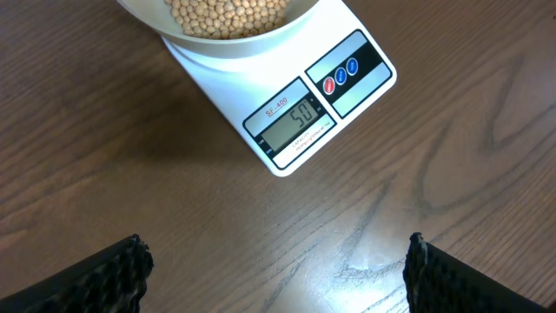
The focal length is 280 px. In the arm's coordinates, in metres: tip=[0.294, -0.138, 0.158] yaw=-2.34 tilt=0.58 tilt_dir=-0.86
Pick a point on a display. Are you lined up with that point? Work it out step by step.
Display: at (294, 119)
Where the gripper would land: (267, 215)
Error right in the picture ≈ 0.023 m
Error up in the picture ≈ 0.086 m
Picture right, in the arm's axes = (cos(yaw), sin(yaw)) = (cos(-2.34), sin(-2.34)) = (-0.696, -0.718)
Picture up, in the arm's axes = (-sin(yaw), cos(yaw)) = (0.718, -0.696)
Move = error right × picture right + error up × picture up = 0.023 × (-0.696, -0.718) + 0.086 × (0.718, -0.696) = (0.046, -0.076) m
Goal = tip + move = (0.294, -0.138) + (0.046, -0.076) = (0.340, -0.214) m
Distance to move = √(0.046² + (-0.076)²) = 0.089 m
Lined up (within 0.02 m)? 0.089 ≥ 0.02, so no
